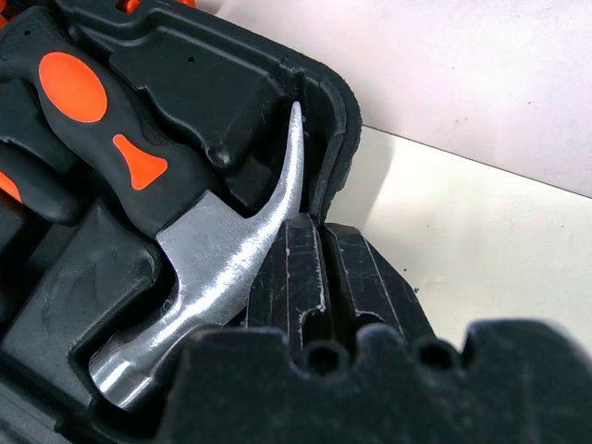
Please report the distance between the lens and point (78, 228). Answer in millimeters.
It's roughly 122 millimeters from the lens.
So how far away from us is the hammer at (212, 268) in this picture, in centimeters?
10.8 centimeters, roughly.
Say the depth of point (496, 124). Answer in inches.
5.3 inches.
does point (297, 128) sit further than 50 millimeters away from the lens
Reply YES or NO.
YES
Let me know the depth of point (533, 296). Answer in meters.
Roughly 0.112 meters.
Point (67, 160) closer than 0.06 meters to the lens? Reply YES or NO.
NO
